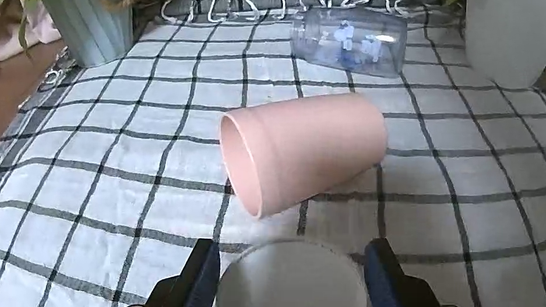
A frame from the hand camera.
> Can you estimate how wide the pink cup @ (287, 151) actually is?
64 mm.
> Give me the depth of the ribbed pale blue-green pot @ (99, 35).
405 mm.
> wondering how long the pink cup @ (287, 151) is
119 mm.
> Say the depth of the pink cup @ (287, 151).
213 mm.
